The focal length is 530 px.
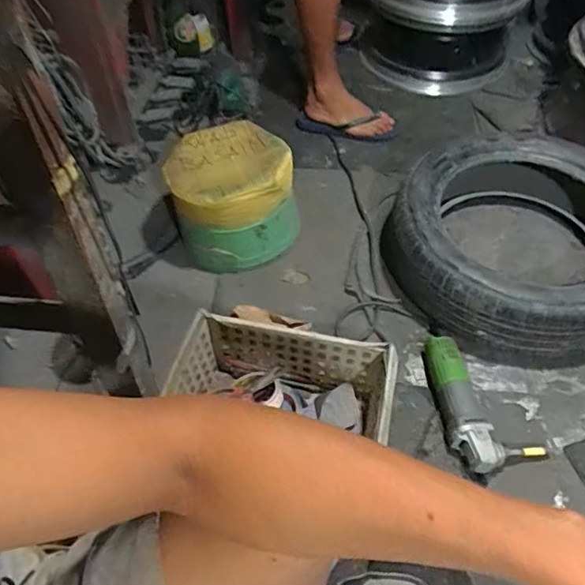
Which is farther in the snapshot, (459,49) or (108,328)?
(459,49)

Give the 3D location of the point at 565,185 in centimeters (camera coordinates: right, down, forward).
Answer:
(61.9, -24.2, 119.9)

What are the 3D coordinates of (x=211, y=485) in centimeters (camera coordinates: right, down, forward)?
(-4.4, 10.5, 28.8)

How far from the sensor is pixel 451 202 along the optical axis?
1.21 m

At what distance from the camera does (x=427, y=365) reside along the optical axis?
932mm

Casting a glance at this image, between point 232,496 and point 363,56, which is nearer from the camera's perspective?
point 232,496

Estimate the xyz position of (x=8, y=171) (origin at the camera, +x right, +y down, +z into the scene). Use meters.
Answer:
(-0.249, -0.105, 0.483)

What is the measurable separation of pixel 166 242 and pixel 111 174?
25.7 cm

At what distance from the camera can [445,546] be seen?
272 millimetres

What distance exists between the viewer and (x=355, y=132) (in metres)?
1.42

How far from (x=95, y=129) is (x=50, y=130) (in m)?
0.61

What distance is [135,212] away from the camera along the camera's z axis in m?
1.30

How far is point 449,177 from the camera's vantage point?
3.524ft

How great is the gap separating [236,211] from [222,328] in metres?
0.25

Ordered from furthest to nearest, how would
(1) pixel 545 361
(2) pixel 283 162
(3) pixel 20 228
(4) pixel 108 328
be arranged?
1. (2) pixel 283 162
2. (1) pixel 545 361
3. (4) pixel 108 328
4. (3) pixel 20 228

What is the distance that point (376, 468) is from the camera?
0.29 metres

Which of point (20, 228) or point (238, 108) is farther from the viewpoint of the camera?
point (238, 108)

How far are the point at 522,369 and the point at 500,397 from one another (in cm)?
8.5

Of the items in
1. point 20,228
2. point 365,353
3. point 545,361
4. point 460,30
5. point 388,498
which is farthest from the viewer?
point 460,30

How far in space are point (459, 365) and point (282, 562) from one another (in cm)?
62.5

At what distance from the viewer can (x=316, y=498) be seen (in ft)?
0.91

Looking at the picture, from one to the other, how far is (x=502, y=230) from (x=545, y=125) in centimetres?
34.8

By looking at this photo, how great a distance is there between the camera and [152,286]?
113.8cm
